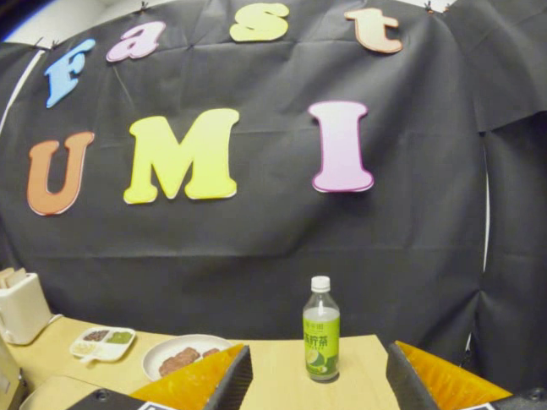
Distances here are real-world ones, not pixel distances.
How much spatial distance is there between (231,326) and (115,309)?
387mm

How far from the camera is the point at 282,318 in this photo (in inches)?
27.75

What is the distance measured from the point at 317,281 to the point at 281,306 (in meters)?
0.36

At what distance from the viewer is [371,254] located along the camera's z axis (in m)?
0.69

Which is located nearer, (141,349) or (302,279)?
(141,349)

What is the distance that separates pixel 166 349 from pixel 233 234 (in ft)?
1.26

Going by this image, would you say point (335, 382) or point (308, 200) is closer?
point (335, 382)

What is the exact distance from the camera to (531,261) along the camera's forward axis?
44.5cm

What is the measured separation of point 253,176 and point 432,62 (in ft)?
2.52

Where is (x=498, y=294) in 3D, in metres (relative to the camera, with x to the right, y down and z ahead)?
(0.648, 0.273, 0.540)

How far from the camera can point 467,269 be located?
0.63 metres

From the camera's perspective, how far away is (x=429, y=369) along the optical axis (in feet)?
0.28

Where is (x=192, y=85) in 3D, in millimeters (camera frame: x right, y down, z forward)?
(-277, -449, 783)

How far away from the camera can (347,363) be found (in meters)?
0.43

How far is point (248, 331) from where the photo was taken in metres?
0.71

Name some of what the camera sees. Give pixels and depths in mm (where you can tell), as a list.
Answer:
- small divided dish (103, 342): 474 mm
- green drink bottle (321, 331): 379 mm
- white toaster (19, 306)

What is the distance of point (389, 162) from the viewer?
706 millimetres

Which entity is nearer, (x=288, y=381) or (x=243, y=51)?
(x=288, y=381)
